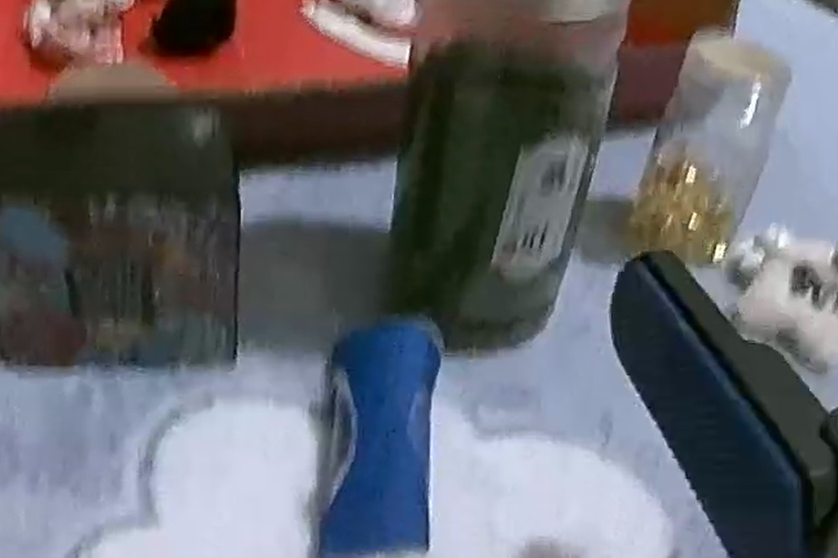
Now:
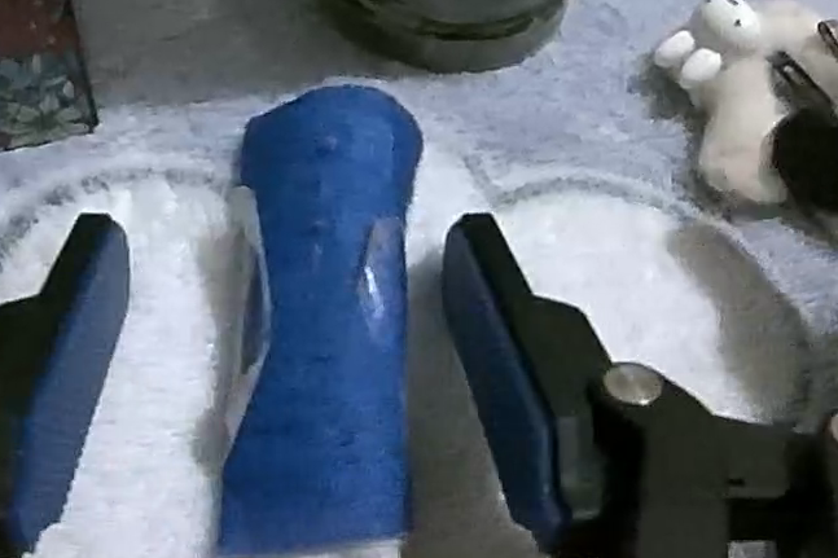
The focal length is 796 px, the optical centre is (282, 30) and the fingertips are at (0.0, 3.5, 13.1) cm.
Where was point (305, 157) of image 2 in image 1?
[378, 356]
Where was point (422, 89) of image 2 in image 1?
[447, 354]
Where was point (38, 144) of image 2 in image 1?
[194, 366]
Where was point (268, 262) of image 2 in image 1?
[355, 404]
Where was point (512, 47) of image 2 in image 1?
[509, 336]
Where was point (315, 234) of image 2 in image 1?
[381, 400]
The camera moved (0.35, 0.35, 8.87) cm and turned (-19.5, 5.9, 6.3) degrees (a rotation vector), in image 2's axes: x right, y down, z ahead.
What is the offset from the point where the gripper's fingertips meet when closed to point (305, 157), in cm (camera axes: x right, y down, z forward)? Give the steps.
Same point in image 1: (378, 356)
Lens distortion: too large to triangulate
Depth by eye ≈ 12.1 cm
Right of the camera = (x - centre x) * depth / focal length = (305 - 282) * 12.1 / 796 = 0.3 cm
Down from the camera = (y - centre y) * depth / focal length = (157 - 30) * 12.1 / 796 = 1.9 cm
Offset = (right, down, depth) - fingertips = (0.3, 1.9, 12.1) - (0.0, 3.5, 13.1) = (0.3, -1.6, -1.0) cm
Between the fingers? maybe
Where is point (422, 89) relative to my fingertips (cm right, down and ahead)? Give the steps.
Same point in image 1: (447, 354)
Lens distortion: too large to triangulate
Depth by eye ≈ 15.0 cm
Right of the camera = (x - centre x) * depth / focal length = (422 - 282) * 15.0 / 796 = 2.6 cm
Down from the camera = (y - centre y) * depth / focal length = (89 - 30) * 15.0 / 796 = 1.1 cm
Offset = (right, down, depth) - fingertips = (2.6, 1.1, 15.0) - (0.0, 3.5, 13.1) = (2.6, -2.4, 1.9) cm
Between the fingers? no
